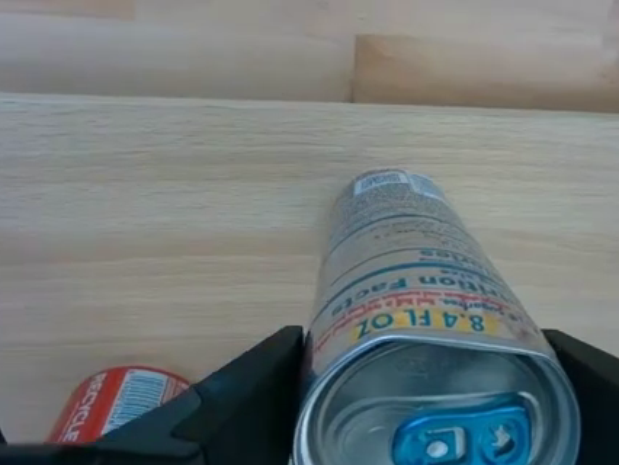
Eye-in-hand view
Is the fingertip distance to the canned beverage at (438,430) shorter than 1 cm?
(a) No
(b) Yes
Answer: a
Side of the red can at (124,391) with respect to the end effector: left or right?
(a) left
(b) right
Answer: a
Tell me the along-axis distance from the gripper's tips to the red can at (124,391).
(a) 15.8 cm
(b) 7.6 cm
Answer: b
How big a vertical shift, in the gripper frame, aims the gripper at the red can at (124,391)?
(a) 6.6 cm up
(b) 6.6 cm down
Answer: b
